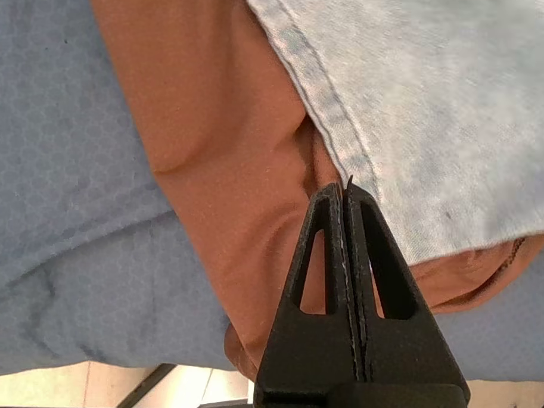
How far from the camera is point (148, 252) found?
0.221 m

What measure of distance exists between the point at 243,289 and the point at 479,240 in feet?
0.386

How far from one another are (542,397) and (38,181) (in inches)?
45.90

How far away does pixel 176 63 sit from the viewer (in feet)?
0.658

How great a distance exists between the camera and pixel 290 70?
17.9 cm

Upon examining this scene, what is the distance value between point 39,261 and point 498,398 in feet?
3.454

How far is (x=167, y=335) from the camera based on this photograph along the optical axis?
0.769 ft

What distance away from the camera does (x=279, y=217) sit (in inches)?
7.54

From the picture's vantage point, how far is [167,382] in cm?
53.1

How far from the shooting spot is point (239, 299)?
192 millimetres

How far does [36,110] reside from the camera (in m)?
0.207

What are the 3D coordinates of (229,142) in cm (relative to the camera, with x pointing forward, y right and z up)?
(19.9, -2.1, 3.1)

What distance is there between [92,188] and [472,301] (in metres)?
0.216

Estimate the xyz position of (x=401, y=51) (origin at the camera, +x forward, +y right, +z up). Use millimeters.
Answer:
(184, 63, 74)

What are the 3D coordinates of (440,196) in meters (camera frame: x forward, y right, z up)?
(0.180, 0.081, 0.004)

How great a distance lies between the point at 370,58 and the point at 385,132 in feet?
0.119

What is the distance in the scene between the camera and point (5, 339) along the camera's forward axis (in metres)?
0.229

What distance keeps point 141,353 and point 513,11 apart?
10.85 inches
